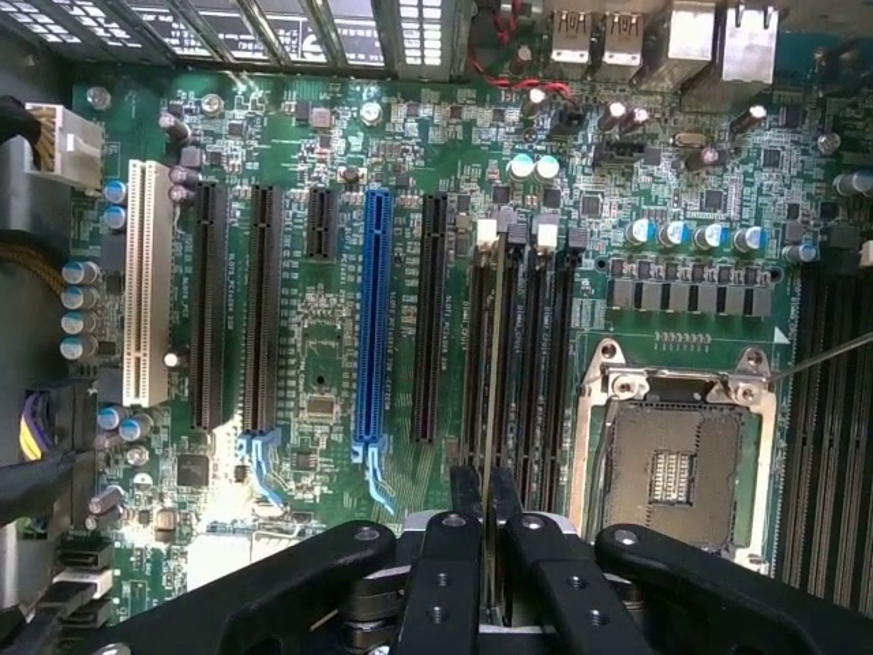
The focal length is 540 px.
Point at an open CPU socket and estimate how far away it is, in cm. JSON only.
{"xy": [675, 466], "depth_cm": 20.3}
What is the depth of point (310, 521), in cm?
20.3
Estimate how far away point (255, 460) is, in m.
0.186
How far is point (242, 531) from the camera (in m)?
0.204
